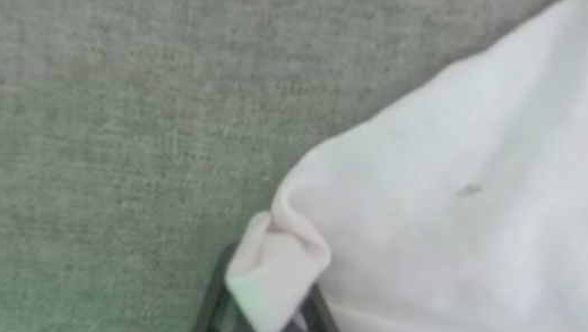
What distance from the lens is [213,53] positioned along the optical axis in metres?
0.100

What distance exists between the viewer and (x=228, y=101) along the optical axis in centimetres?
10.1

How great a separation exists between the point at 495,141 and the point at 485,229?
1.8 cm

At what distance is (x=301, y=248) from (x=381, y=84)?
3.6 centimetres

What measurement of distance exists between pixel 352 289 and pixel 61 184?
0.181 feet

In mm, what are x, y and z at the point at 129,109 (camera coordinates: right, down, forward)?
(-30, -10, 99)

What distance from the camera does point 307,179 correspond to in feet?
0.335

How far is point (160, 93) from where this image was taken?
0.099 meters

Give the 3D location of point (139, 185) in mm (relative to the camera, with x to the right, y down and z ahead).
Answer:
(-28, 4, 99)

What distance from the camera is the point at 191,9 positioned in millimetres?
100

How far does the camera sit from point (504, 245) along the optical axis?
10.0 centimetres

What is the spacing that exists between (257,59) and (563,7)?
0.201 ft

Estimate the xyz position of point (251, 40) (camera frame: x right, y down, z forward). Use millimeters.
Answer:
(-8, -23, 101)

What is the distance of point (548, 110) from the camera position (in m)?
0.109

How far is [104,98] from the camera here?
98mm

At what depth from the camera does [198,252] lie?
0.100 m

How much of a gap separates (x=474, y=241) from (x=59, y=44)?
8.2 centimetres
